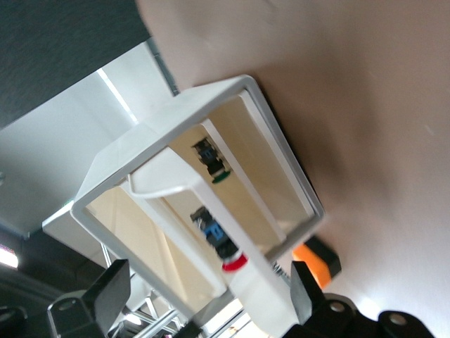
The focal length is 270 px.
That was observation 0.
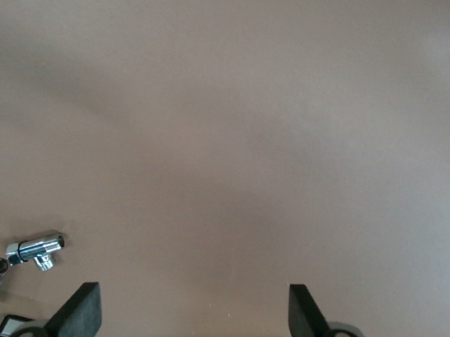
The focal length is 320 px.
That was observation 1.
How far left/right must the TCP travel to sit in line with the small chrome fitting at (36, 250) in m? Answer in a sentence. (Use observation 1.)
The TCP must translate sideways to align with the small chrome fitting at (36, 250), by 0.191 m left.

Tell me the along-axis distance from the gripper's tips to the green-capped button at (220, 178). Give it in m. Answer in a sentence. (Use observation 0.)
Looking down the gripper's axis, the fingertips are behind the green-capped button at (220, 178) by 0.313 m.

